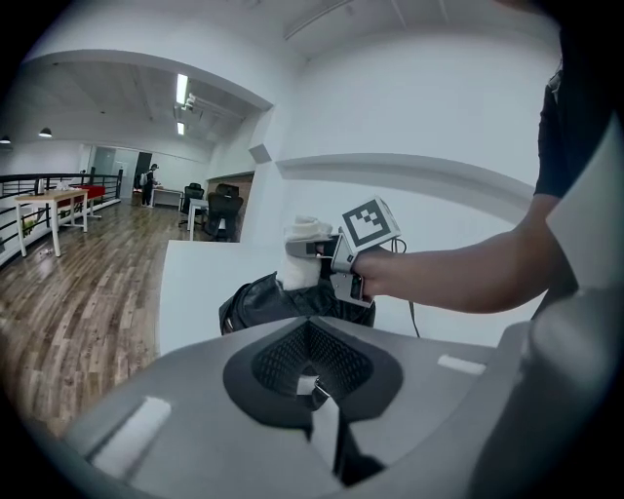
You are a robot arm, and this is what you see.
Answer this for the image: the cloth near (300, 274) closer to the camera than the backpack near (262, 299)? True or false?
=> true
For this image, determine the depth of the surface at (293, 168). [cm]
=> roughly 145.8 cm
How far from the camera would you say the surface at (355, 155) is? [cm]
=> roughly 85.2 cm
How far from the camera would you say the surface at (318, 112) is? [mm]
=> roughly 1041 mm
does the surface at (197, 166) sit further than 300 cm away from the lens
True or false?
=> true
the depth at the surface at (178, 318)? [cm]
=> roughly 24.2 cm
